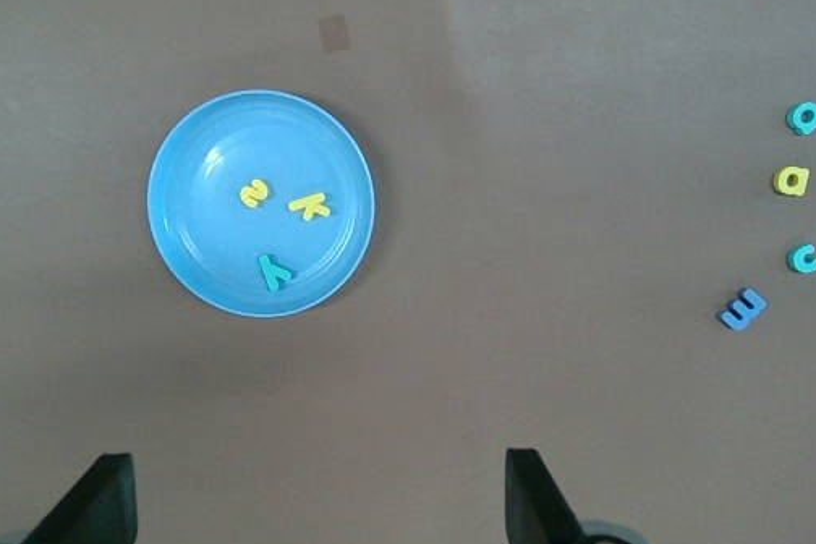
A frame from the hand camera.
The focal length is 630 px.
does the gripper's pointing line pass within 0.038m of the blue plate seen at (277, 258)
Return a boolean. false
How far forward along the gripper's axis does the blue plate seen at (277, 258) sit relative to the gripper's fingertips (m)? 0.405m
